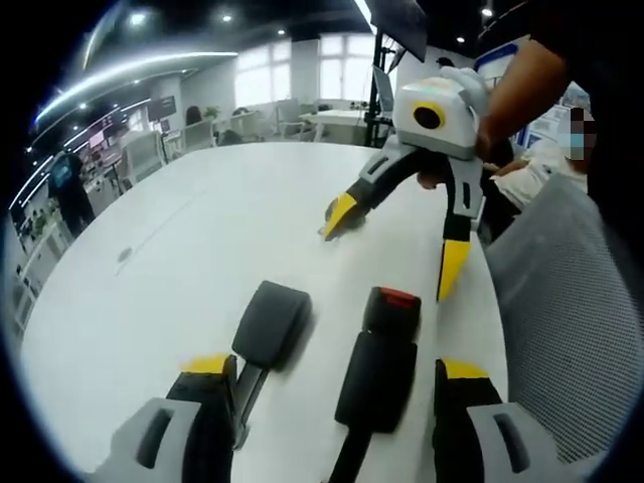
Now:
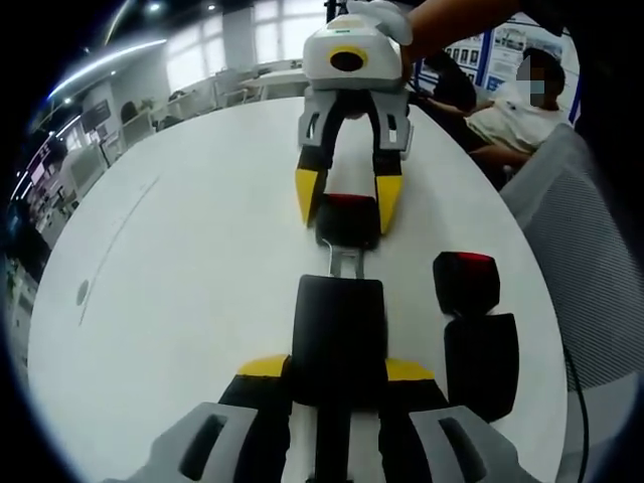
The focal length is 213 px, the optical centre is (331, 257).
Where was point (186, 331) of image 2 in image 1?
[192, 299]
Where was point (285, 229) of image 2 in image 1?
[276, 254]
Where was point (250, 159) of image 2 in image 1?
[275, 197]
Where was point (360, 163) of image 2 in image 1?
hidden
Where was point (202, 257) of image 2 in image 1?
[219, 258]
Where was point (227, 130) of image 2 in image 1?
[269, 166]
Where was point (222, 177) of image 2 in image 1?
[251, 207]
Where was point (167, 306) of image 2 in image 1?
[186, 282]
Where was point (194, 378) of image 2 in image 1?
[185, 327]
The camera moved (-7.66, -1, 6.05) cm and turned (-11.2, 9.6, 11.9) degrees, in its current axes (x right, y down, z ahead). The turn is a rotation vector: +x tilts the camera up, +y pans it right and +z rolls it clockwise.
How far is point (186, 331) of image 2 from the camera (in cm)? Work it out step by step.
Same point in image 1: (192, 299)
Lens distortion: too large to triangulate
Depth by eye ≈ 13.0 cm
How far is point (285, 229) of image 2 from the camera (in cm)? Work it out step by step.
Same point in image 1: (276, 254)
Lens distortion: small
With the camera's turn undone = (276, 254) rotated by (11.2, -9.6, -11.9) degrees = (231, 227)
Shift in x = 231 - 285 = -54 px
Pixels from centre = 231 - 331 = -100 px
Depth = (focal length * move right - pixels from centre * move ahead) / shift = (213 * (-7.66) - (-100) * 6.05) / (-54) = (-1631.58 - (-605)) / (-54) = -1026.58 / (-54) = 19.0 cm
